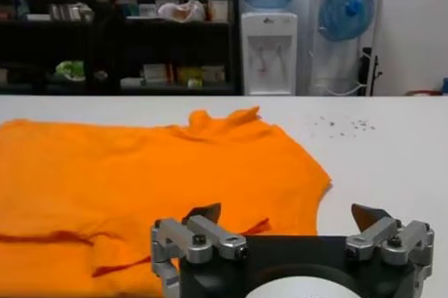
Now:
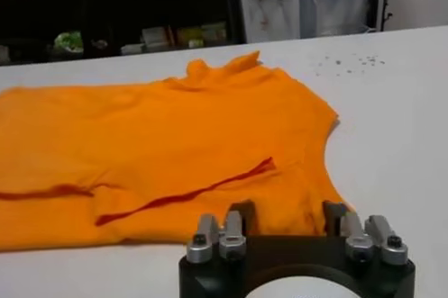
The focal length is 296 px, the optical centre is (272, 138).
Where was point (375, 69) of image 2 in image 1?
[366, 134]
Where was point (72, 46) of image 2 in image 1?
[72, 74]
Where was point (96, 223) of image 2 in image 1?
[94, 274]
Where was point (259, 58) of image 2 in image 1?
[258, 113]
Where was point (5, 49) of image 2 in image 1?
[4, 72]
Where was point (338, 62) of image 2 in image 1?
[332, 124]
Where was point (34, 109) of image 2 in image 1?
[37, 144]
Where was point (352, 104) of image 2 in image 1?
[344, 168]
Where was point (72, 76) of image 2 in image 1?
[76, 112]
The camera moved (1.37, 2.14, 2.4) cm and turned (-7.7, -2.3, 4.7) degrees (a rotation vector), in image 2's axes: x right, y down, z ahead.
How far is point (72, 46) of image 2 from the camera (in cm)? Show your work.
Match in image 1: (72, 74)
Lens distortion: small
With the camera's turn undone = (72, 74) rotated by (7.7, 2.3, -4.7) degrees = (76, 50)
Disparity in x = 76 − 72 = 4 px, too small to triangulate
Estimated depth ≈ 172.5 cm
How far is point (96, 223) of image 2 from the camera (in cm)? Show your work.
Match in image 1: (94, 274)
Lens distortion: small
With the camera's turn undone = (94, 274) rotated by (7.7, 2.3, -4.7) degrees = (128, 238)
Disparity in x = 128 − 96 = 32 px
Pixels from centre = 128 − 272 = -144 px
Depth = (focal length × move right − pixels from centre × move ahead) ÷ disparity = (296 × 1.37 − (-144) × 2.4) ÷ 32 = (405.52 − (-345.6)) ÷ 32 = 751.12 ÷ 32 = 23.5 cm
